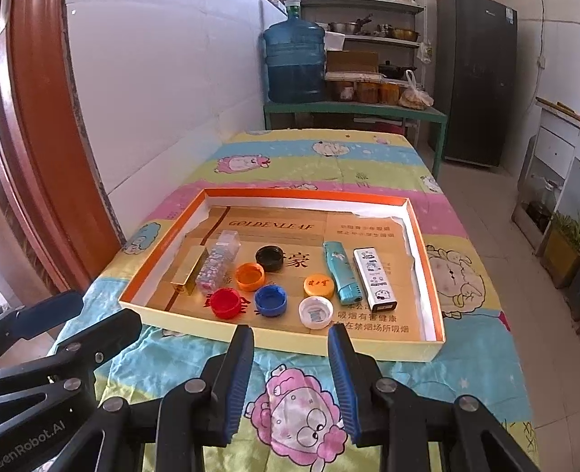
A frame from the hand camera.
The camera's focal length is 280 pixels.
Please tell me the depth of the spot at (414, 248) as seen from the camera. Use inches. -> 12.0in
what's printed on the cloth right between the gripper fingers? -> A pink cartoon sheep is printed there.
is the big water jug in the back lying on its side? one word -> No
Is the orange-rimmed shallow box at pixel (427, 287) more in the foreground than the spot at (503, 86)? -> yes
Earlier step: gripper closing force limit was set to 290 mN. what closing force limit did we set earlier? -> The gripper closing force limit was set to 290 mN.
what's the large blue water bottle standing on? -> It's standing on a green table at the back of the room.
